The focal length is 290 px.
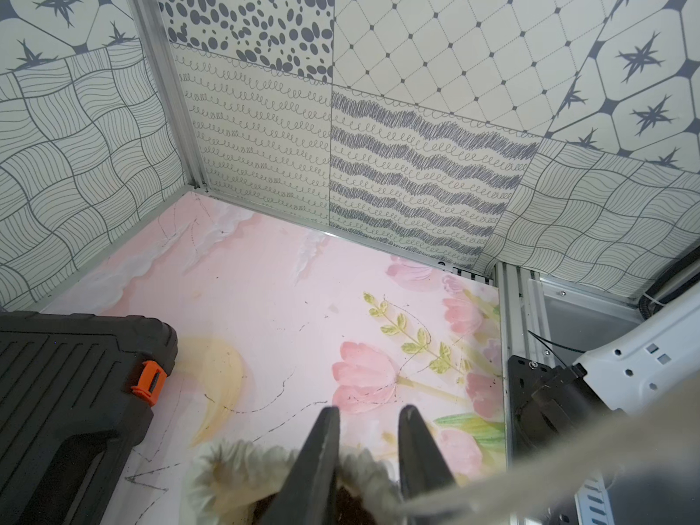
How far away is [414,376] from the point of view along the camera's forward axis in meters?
0.455

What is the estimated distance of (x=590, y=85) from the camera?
1.256 ft

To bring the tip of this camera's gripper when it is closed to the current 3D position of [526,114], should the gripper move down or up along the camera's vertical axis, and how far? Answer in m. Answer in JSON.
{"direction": "up", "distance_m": 0.262}

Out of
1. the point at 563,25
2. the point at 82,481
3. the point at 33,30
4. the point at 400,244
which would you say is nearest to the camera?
the point at 82,481

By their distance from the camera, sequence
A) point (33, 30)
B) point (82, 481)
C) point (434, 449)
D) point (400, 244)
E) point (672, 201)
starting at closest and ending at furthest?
point (434, 449) < point (82, 481) < point (33, 30) < point (672, 201) < point (400, 244)

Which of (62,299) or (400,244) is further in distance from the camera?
(400,244)

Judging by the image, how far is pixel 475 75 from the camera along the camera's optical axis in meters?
0.420

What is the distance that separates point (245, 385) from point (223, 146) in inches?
19.42

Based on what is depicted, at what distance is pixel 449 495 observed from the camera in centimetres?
6.1

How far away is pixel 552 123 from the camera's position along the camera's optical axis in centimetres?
42.6

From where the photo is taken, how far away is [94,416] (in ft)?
1.062

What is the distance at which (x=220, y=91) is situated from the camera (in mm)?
589

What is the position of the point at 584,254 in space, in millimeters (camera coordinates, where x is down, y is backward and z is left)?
(-16, -554, -466)

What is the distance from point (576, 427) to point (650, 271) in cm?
44.7

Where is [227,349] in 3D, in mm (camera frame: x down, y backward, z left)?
(122, -461, 182)

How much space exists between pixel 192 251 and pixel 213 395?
0.274 meters

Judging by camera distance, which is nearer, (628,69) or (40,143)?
(628,69)

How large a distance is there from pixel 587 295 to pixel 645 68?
1.309ft

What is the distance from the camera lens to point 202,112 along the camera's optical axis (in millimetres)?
636

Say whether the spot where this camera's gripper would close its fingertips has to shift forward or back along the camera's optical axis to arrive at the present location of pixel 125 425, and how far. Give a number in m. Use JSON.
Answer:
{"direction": "forward", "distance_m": 0.239}

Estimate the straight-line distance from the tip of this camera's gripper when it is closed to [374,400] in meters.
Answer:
0.360

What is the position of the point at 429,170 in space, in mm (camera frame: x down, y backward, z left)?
(-164, -545, -151)

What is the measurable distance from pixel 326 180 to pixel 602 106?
48.3 centimetres

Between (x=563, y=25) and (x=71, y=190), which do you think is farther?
(x=71, y=190)

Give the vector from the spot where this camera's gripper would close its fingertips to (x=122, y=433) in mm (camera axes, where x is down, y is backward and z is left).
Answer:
(122, -239, 248)

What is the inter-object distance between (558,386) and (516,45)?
16.21 inches

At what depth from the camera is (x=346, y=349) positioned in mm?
476
